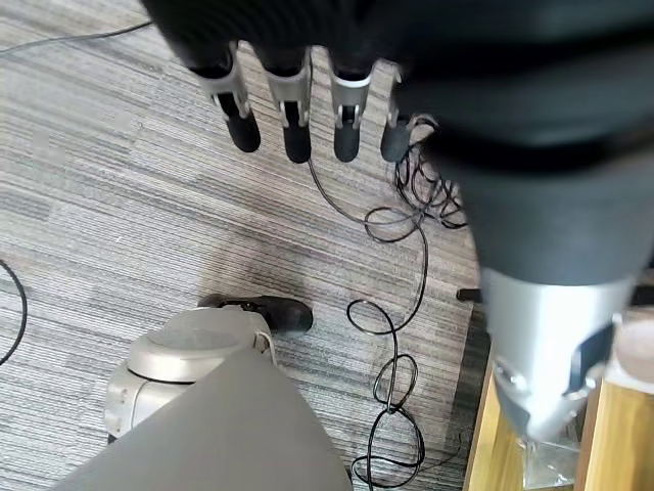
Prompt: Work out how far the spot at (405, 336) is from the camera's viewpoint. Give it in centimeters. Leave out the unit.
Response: 62.1

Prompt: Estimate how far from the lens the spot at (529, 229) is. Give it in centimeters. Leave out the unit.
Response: 7.6

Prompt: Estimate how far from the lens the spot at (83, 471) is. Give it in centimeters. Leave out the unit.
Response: 10.9

